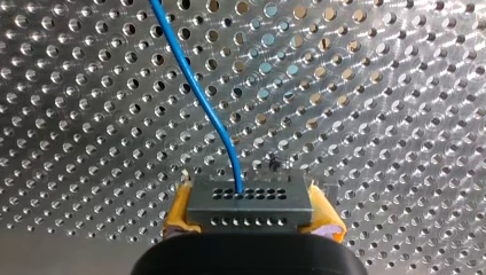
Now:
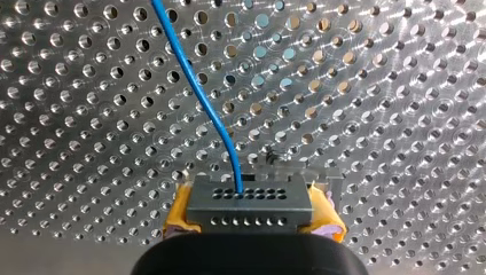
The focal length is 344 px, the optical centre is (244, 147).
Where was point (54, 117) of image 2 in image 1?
[72, 123]
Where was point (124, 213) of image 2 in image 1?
[135, 213]
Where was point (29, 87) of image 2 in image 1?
[50, 95]
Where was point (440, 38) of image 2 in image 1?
[432, 58]
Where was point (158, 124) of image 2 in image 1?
[169, 131]
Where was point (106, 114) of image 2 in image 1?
[121, 121]
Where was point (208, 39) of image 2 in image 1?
[218, 55]
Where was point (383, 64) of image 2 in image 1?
[379, 81]
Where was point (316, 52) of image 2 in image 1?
[318, 68]
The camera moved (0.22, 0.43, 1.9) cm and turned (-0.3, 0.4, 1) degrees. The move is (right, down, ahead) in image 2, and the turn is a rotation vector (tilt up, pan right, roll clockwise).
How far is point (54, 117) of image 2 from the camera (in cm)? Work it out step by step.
Same point in image 1: (72, 123)
Lens distortion: small
Without the rotation = (72, 123) rotated by (0.3, -0.4, -1) degrees = (69, 124)
Disparity in x = 69 - 54 = 15 px
Pixels from centre = 69 - 244 = -175 px
Depth = (focal length × move right - pixels from centre × move ahead) / disparity = (344 × 0.22 - (-175) × 1.9) / 15 = (75.68 - (-332.5)) / 15 = 408.18 / 15 = 27.2 cm
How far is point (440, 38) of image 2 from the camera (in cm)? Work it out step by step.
Same point in image 1: (432, 58)
Lens distortion: small
Without the rotation = (432, 58) rotated by (0.3, -0.4, -1) degrees = (428, 53)
Disparity in y = 53 - 38 = 15 px
Pixels from centre = 53 - 147 = -94 px
Depth = (focal length × move down - pixels from centre × move ahead) / disparity = (344 × 0.43 - (-94) × 1.9) / 15 = (147.92 - (-178.6)) / 15 = 326.52 / 15 = 21.8 cm
